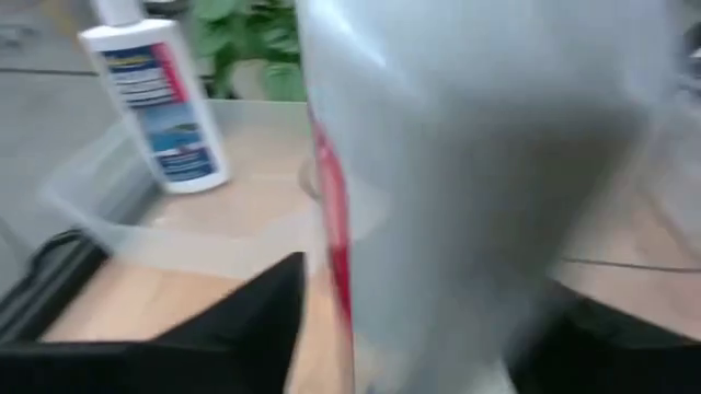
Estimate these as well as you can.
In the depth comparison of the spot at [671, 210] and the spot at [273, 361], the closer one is the spot at [273, 361].
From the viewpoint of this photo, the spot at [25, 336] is 24 cm away.
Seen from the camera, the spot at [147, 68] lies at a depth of 27 cm.
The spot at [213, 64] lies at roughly 39 cm from the camera.
